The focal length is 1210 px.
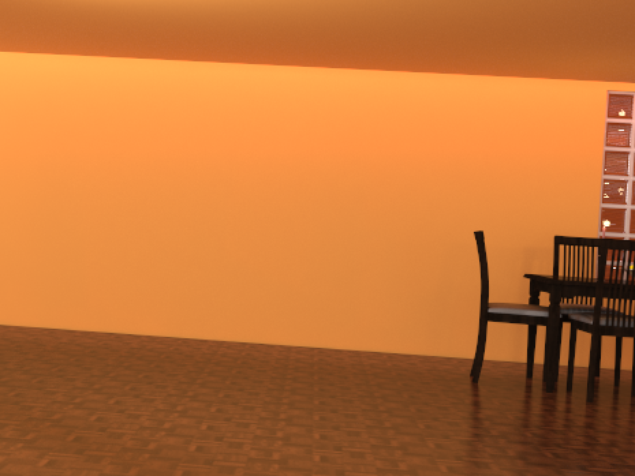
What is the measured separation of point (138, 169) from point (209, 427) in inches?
136

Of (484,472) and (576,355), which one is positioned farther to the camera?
(576,355)

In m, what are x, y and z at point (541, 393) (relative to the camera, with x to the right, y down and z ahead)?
(1.12, 0.78, 6.25)

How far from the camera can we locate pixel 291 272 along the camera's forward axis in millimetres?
7686

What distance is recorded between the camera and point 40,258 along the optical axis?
7681 mm

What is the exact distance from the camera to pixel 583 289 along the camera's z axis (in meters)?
6.29

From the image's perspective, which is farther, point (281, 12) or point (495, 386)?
point (495, 386)

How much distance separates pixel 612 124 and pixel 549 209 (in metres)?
0.65

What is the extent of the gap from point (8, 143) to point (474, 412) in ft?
12.3

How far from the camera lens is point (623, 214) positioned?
7.70 metres

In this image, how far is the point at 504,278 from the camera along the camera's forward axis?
7687mm

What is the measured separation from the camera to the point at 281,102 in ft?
25.2

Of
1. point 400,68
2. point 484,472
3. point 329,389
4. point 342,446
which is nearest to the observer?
point 484,472

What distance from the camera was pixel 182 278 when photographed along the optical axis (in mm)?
7685

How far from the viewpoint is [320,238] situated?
7.68 meters

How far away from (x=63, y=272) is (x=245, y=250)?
1.18m

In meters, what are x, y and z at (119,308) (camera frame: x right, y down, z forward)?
(-1.27, 0.46, 7.68)

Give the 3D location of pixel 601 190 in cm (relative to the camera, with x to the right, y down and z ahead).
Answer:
(174, -30, 769)

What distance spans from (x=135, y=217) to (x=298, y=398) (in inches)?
104

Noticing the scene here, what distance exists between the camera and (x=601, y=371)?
24.6 feet

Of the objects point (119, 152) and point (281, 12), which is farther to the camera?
point (119, 152)

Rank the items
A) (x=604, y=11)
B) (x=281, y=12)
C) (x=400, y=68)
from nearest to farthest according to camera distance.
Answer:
(x=604, y=11)
(x=281, y=12)
(x=400, y=68)

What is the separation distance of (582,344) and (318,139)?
6.77 feet
